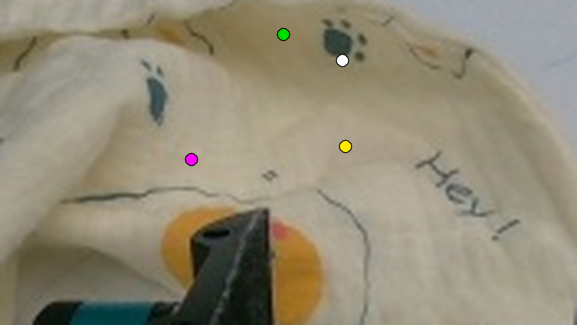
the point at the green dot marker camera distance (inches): 8
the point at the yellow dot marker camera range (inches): 8
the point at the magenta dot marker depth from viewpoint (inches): 7
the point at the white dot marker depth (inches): 8
